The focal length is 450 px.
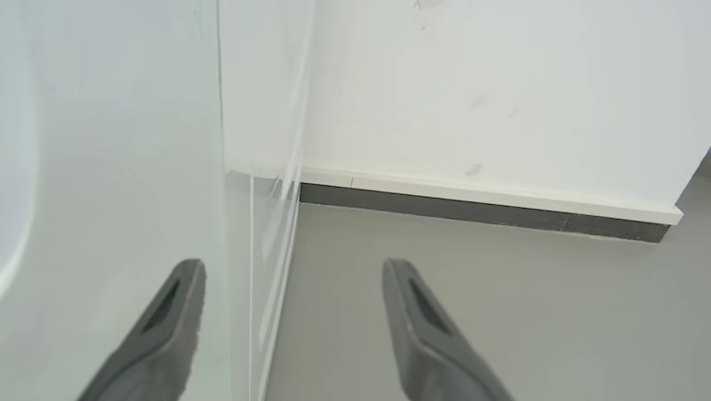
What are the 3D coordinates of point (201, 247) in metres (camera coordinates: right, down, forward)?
(-0.067, 0.020, 0.189)

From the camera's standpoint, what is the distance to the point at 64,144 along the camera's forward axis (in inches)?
6.35

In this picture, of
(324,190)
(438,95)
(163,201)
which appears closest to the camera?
(163,201)

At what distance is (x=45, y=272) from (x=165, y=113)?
0.11 m

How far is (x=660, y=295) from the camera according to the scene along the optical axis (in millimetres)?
798

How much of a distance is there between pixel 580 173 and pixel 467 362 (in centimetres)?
85.2

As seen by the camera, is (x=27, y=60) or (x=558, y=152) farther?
(x=558, y=152)

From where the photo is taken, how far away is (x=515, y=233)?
2.937 feet

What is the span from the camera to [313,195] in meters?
0.89

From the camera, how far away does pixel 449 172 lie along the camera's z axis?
85.6 cm

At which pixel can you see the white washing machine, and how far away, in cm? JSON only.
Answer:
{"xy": [69, 196], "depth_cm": 17.4}

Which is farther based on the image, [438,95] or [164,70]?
[438,95]

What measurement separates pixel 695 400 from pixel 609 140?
40.9 cm

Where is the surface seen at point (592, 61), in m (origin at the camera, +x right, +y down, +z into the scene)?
(0.351, -0.206, 0.751)

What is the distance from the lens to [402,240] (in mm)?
834

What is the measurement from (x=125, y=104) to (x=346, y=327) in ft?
1.77

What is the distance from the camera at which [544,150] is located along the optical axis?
2.714ft

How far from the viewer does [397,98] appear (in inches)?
31.13
